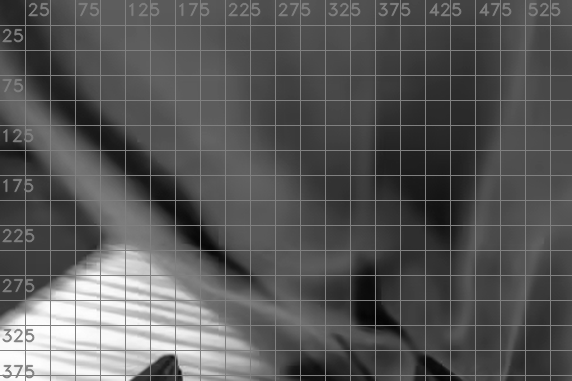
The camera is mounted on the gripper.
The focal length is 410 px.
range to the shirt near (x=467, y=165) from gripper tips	9.9 cm
